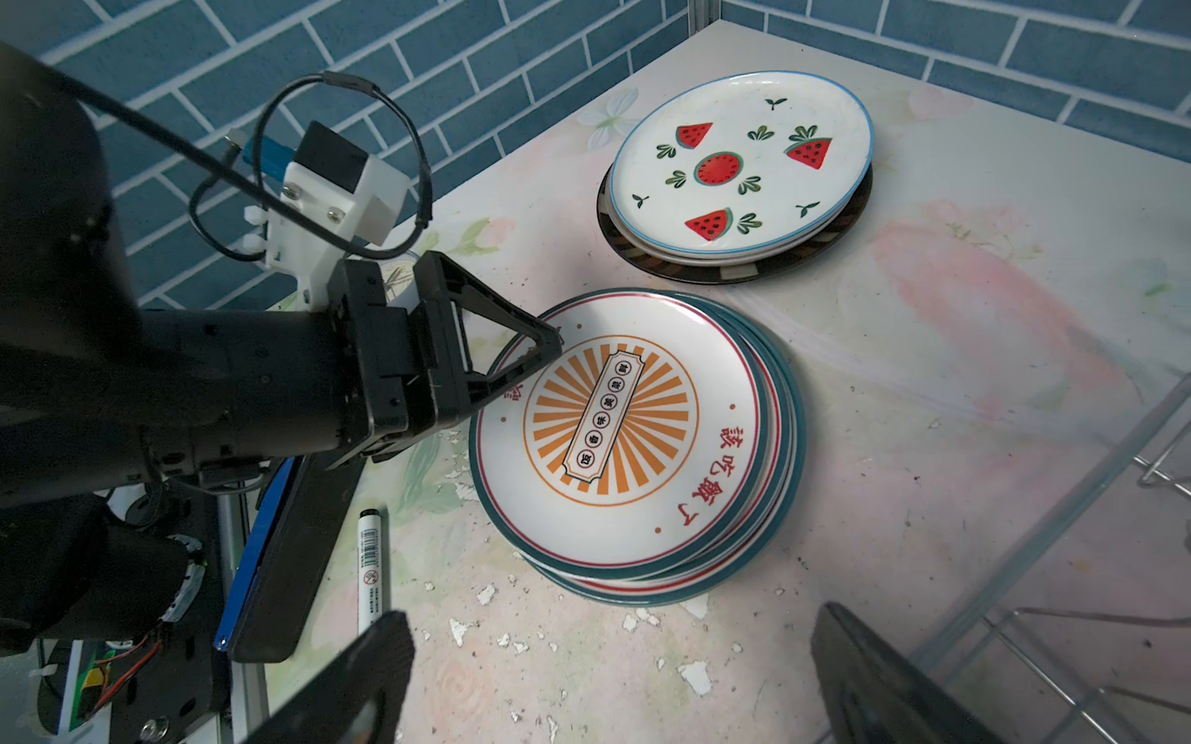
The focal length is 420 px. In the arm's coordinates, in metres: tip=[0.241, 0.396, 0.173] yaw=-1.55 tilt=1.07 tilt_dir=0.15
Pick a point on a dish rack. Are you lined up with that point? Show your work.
Dish rack: at (1061, 652)
Where the gripper would land if it went straight down: (667, 663)
Offset right in the image ≈ 0.182 m
Offset up in the image ≈ 0.001 m
Image right, in the arm's axes = (cos(yaw), sin(yaw)) = (cos(-1.55), sin(-1.55)) = (0.021, -1.000)
Image up, in the arm's axes = (-sin(yaw), cos(yaw)) = (1.000, 0.021)
Move = offset right × image right + offset up × image up = 0.182 × (0.021, -1.000) + 0.001 × (1.000, 0.021) = (0.005, -0.182) m
Target = tip + move = (0.241, 0.396) + (0.005, -0.182) = (0.246, 0.214) m
Length of the move = √(0.005² + (-0.182)²) = 0.182 m
Lined up (within 0.02 m)? 0.182 ≥ 0.02, so no
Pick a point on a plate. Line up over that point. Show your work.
Plate: at (738, 168)
Where the gripper would land if it went straight down: (667, 663)
Offset right in the image ≈ 0.094 m
Offset up in the image ≈ 0.333 m
Image right, in the arm's axes = (cos(yaw), sin(yaw)) = (cos(-1.55), sin(-1.55)) = (0.021, -1.000)
Image up, in the arm's axes = (-sin(yaw), cos(yaw)) = (1.000, 0.021)
Move = offset right × image right + offset up × image up = 0.094 × (0.021, -1.000) + 0.333 × (1.000, 0.021) = (0.335, -0.087) m
Target = tip + move = (0.241, 0.396) + (0.335, -0.087) = (0.576, 0.309) m
Length of the move = √(0.335² + (-0.087)²) = 0.346 m
Already lined up (within 0.02 m)? 0.346 ≥ 0.02, so no
